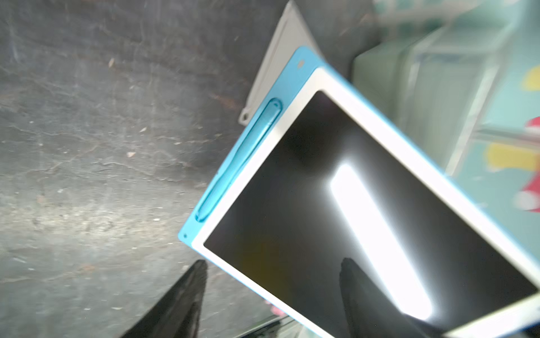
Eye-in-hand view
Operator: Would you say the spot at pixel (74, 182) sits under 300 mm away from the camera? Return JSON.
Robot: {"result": true}
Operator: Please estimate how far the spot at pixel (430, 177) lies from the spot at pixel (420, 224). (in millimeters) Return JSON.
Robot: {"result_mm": 35}
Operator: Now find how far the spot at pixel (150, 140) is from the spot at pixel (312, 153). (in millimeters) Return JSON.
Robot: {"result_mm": 152}
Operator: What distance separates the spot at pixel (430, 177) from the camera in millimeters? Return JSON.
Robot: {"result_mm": 123}
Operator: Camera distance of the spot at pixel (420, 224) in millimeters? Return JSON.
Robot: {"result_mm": 136}
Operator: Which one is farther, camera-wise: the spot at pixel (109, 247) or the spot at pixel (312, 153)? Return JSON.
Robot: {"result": "spot at pixel (109, 247)"}
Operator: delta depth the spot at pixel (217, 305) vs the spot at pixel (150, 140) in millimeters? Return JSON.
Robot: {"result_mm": 136}
